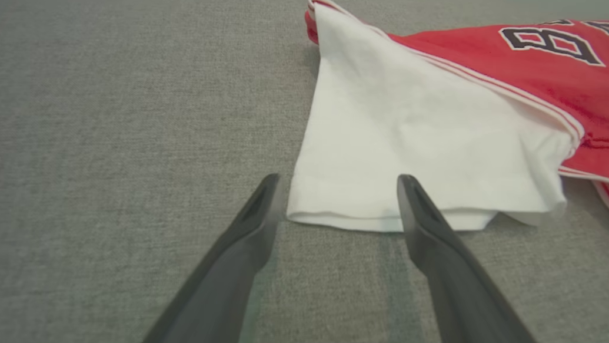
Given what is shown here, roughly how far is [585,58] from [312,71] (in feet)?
0.578

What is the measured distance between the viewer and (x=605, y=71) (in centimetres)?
15.4

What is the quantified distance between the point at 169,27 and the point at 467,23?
0.238 m

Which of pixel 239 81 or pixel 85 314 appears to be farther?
pixel 239 81

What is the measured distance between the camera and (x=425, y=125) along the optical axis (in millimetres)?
136

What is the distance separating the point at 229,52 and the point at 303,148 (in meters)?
0.091

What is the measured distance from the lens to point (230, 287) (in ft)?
0.228

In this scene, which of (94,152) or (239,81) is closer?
(94,152)

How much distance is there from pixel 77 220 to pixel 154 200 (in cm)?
2.8

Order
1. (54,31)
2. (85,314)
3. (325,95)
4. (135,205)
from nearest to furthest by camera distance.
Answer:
(85,314) → (135,205) → (325,95) → (54,31)

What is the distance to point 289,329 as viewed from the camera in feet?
0.321

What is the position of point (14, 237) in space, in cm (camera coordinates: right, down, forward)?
(-10.8, 2.5, 11.2)

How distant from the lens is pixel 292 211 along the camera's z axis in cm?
11.9

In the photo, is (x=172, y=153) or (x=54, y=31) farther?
(x=54, y=31)

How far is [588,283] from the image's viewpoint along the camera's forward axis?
10.8 cm

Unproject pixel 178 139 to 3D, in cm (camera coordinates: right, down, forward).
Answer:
(-5.8, -1.5, 13.9)

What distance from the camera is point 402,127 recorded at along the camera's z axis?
138mm

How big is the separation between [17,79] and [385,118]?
199 mm

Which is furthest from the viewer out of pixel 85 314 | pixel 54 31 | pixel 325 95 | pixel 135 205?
pixel 54 31

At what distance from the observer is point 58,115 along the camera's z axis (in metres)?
0.146

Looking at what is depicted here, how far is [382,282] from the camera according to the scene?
0.350 ft

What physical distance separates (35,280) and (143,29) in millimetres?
160

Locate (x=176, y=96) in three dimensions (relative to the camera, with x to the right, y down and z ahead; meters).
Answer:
(-0.067, -0.040, 0.156)
